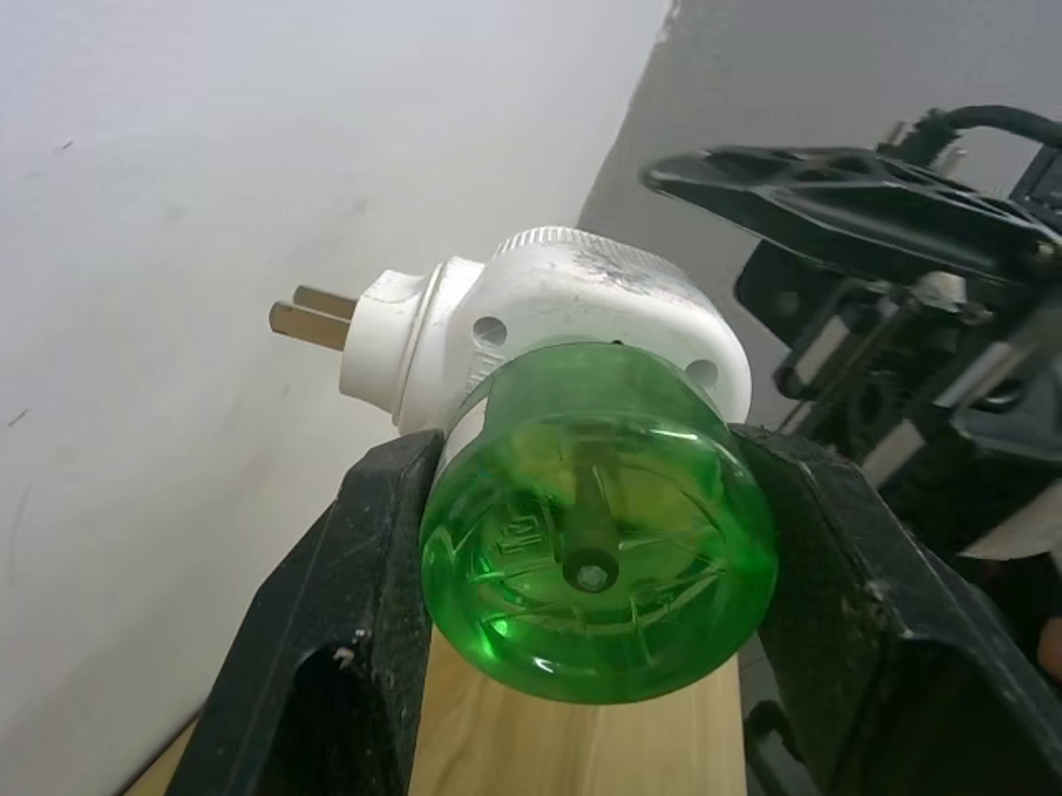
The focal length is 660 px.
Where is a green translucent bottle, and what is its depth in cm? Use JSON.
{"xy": [599, 531], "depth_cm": 7.5}
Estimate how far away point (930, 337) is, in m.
0.12
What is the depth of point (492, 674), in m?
0.08
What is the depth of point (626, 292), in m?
0.10
